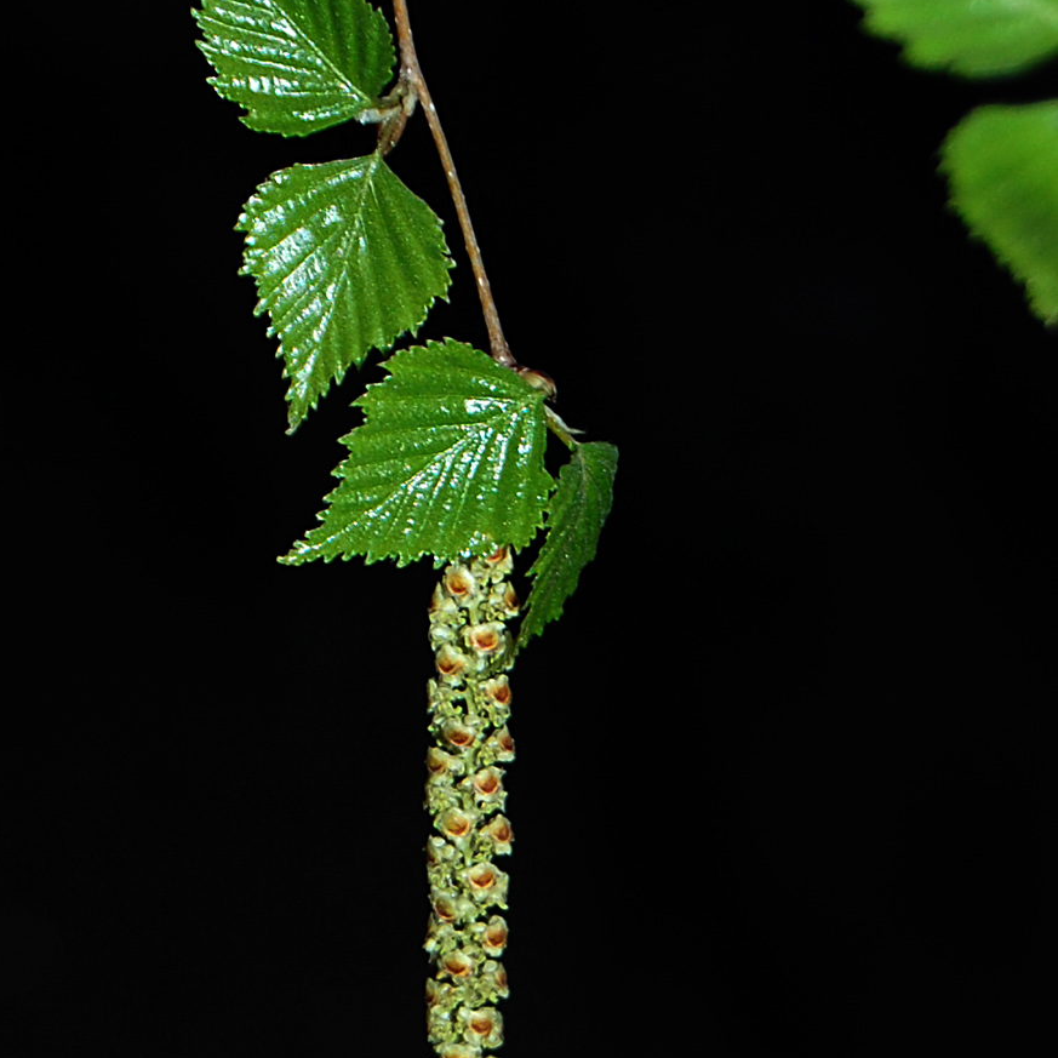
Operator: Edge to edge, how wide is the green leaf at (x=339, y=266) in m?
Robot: 0.02 metres
